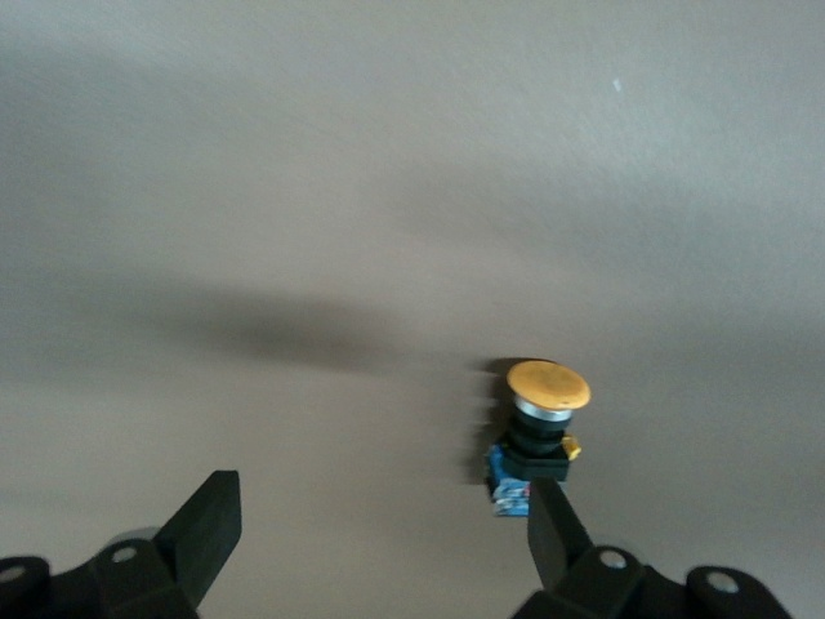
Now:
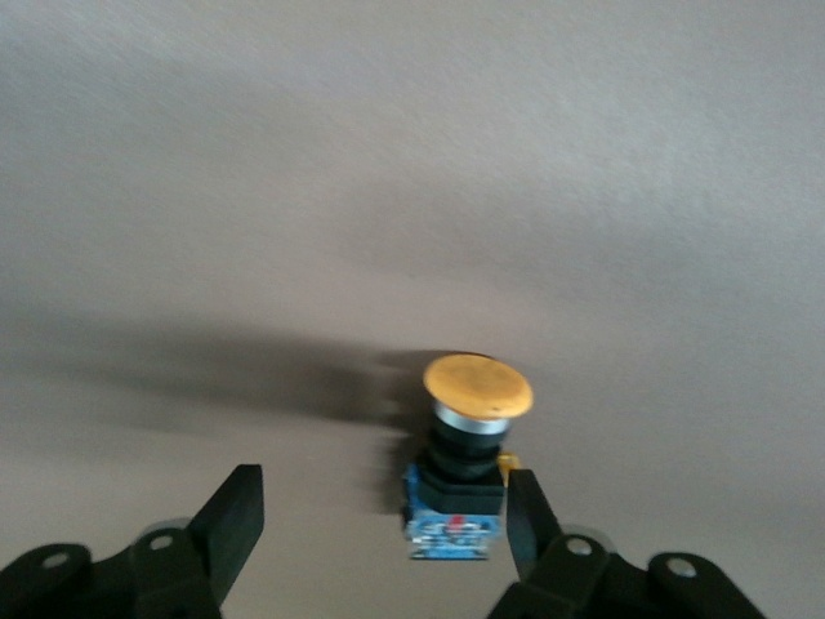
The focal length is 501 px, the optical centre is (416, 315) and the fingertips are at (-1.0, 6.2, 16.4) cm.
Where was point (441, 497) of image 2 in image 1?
[521, 468]
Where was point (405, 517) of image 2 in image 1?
[490, 486]
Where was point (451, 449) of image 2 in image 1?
[528, 432]
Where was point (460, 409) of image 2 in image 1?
[536, 402]
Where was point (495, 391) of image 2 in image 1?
[563, 389]
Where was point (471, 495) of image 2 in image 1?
[544, 467]
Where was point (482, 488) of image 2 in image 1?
[552, 461]
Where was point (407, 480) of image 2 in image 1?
[491, 457]
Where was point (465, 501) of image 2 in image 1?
[540, 471]
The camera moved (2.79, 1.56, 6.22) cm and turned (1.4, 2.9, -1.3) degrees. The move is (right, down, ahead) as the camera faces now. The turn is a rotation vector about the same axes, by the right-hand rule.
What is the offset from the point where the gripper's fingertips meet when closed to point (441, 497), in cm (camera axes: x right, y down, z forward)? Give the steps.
In image 1: (521, 468)
Lens distortion: small
Without the rotation = (521, 468) rotated by (-1.4, -2.9, 1.3) degrees = (492, 482)
Parallax in x = 492 - 441 = 51 px
Pixels from centre = 492 - 416 = 76 px
Depth = (focal length × move right - pixels from centre × move ahead) / parallax = (501 × 2.79 - 76 × 6.22) / 51 = (1397.79 - 472.72) / 51 = 925.07 / 51 = 18.1 cm
Right of the camera = (x - centre x) × depth / focal length = (441 - 416) × 18.1 / 501 = 0.9 cm
Down from the camera = (y - centre y) × depth / focal length = (497 - 315) × 18.1 / 501 = 6.6 cm
Offset = (right, down, depth) - fingertips = (0.9, 6.6, 18.1) - (-1.0, 6.2, 16.4) = (1.9, 0.4, 1.7) cm
Would closing now pinch that exact spot? no
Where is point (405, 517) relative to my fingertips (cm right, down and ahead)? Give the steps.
In image 1: (490, 486)
Lens distortion: small
Without the rotation = (490, 486) rotated by (-1.4, -2.9, 1.3) degrees = (461, 500)
Parallax in x = 461 - 405 = 56 px
Pixels from centre = 461 - 416 = 45 px
Depth = (focal length × move right - pixels from centre × move ahead) / parallax = (501 × 2.79 - 45 × 6.22) / 56 = (1397.79 - 279.9) / 56 = 1117.89 / 56 = 20.0 cm
Right of the camera = (x - centre x) × depth / focal length = (405 - 416) × 20.0 / 501 = -0.4 cm
Down from the camera = (y - centre y) × depth / focal length = (517 - 315) × 20.0 / 501 = 8.1 cm
Offset = (right, down, depth) - fingertips = (-0.4, 8.1, 20.0) - (-1.0, 6.2, 16.4) = (0.6, 1.9, 3.6) cm
Would closing now pinch that exact spot? no
